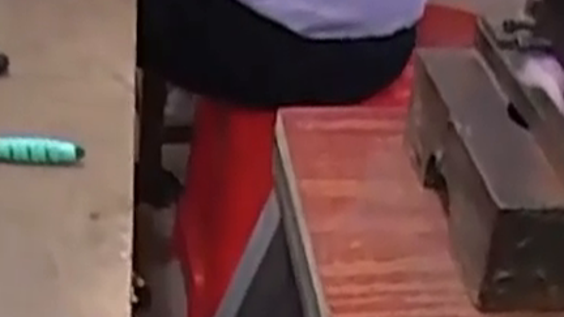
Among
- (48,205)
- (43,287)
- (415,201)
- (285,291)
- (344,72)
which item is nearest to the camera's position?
(43,287)

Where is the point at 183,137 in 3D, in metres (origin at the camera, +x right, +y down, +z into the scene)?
(-0.176, -0.037, 1.827)

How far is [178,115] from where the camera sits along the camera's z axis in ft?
6.170

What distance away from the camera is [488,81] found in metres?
0.745

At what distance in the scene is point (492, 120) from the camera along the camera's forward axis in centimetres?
69.8

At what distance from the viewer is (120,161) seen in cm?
71.4

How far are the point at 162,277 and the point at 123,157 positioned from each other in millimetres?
959

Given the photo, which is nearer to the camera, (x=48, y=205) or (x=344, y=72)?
(x=48, y=205)

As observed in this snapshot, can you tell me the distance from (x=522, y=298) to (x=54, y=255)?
28.6cm

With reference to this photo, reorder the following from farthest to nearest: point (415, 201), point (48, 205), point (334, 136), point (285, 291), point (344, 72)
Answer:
point (344, 72) → point (285, 291) → point (334, 136) → point (415, 201) → point (48, 205)

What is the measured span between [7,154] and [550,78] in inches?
14.91

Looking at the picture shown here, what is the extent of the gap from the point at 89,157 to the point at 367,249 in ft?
0.650

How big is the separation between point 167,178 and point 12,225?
1.223 metres

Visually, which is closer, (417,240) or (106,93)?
(417,240)

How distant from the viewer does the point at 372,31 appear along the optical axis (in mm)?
1258

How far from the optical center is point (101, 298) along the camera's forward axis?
575mm

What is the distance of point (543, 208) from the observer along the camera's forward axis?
24.20 inches

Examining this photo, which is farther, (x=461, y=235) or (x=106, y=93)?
(x=106, y=93)

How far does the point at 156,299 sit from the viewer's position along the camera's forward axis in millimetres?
1616

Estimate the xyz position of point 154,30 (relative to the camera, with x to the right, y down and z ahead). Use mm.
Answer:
(-150, -151, 1203)

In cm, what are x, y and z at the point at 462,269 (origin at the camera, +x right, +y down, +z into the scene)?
(11.5, 7.1, 66.6)

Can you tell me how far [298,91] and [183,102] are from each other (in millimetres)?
568

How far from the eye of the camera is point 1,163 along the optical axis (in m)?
0.679
